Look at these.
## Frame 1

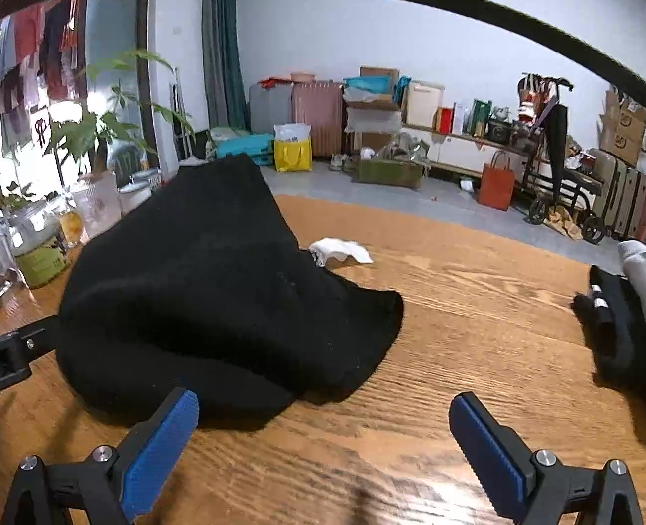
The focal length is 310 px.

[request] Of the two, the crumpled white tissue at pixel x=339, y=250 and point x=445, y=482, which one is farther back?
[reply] The crumpled white tissue at pixel x=339, y=250.
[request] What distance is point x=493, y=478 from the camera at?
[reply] 6.3 cm.
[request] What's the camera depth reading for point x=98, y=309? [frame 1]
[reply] 19.9 cm.
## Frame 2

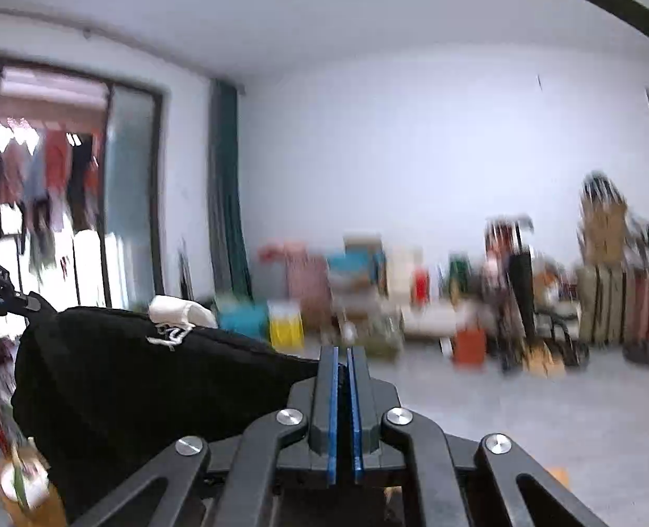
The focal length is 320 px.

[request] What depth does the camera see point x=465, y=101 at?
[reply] 243.6 cm.
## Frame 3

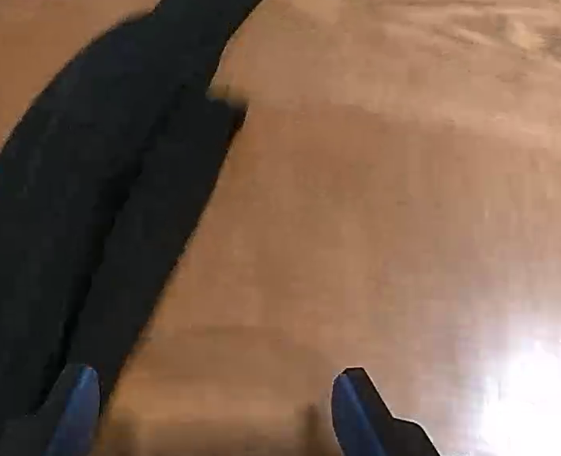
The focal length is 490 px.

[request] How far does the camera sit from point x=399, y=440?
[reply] 9.2 cm.
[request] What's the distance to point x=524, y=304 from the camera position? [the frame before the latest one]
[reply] 184.0 cm.
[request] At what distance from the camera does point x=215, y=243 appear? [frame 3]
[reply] 21.8 cm.
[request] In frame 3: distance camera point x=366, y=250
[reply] 20.0 cm.
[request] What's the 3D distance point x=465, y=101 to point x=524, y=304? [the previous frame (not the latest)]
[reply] 182.2 cm.
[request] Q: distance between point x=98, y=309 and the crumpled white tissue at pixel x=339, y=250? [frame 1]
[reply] 27.8 cm.
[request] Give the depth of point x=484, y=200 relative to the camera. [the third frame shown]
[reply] 19.8 cm.
